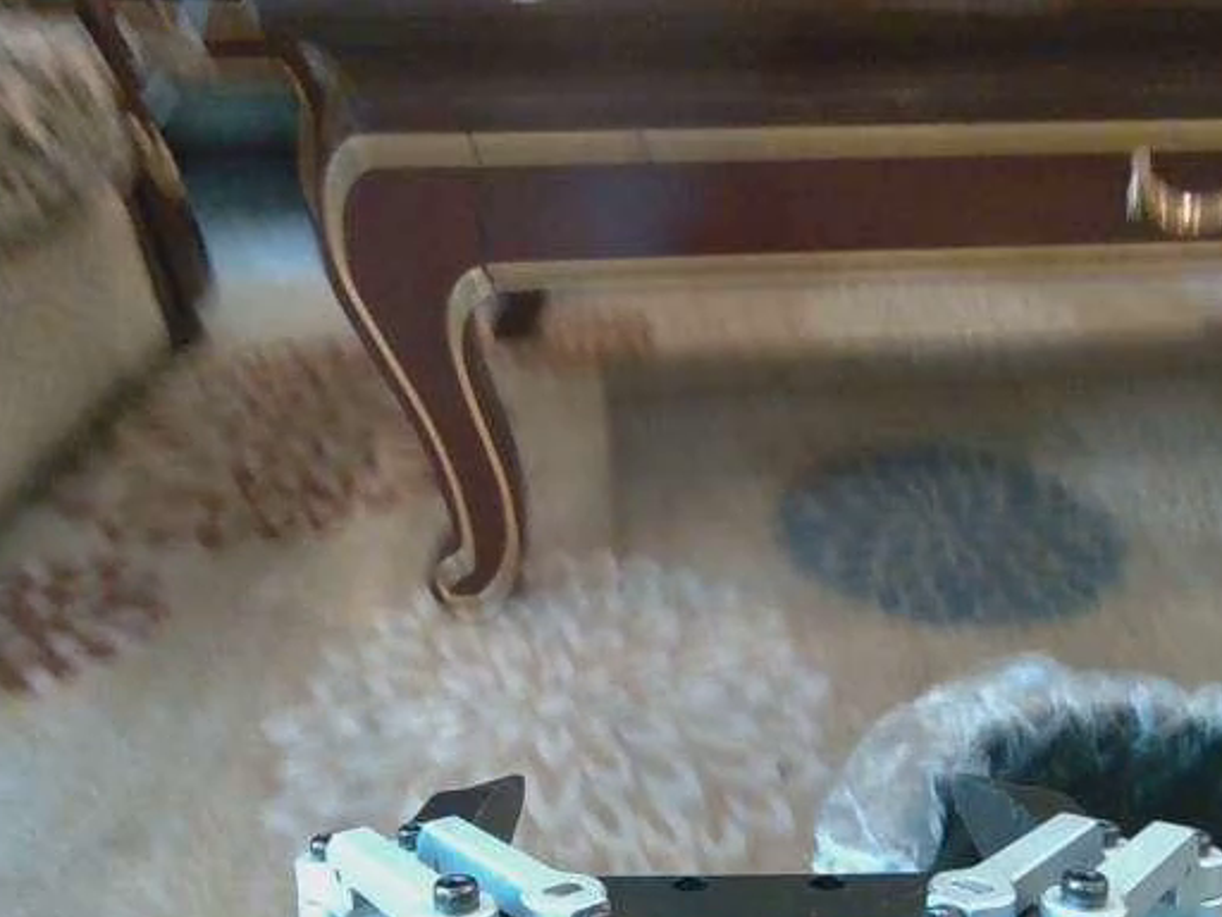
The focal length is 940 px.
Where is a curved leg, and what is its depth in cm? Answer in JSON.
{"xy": [395, 213], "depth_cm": 68.3}
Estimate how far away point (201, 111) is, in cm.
235.2
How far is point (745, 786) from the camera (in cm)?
70.9
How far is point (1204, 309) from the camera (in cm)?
158.5
